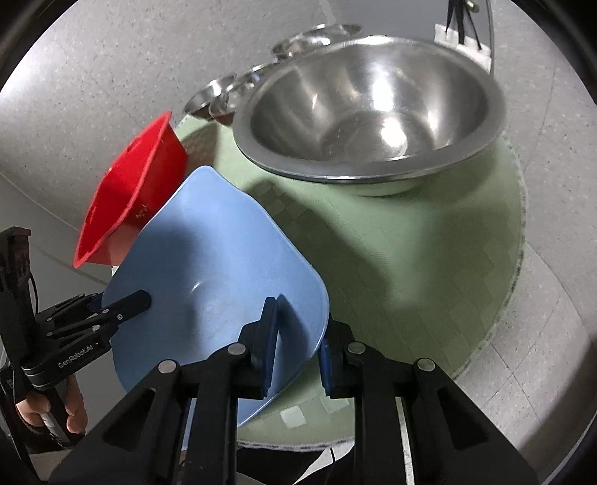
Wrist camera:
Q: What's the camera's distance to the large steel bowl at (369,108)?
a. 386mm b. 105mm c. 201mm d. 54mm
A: c.
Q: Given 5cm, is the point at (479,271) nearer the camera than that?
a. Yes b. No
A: b.
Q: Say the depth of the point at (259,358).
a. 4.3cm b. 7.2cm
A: b.
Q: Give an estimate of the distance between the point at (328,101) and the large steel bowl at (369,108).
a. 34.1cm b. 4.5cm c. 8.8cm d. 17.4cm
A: b.
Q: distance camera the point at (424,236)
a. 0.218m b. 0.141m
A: b.
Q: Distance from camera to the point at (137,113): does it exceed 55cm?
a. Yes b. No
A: a.
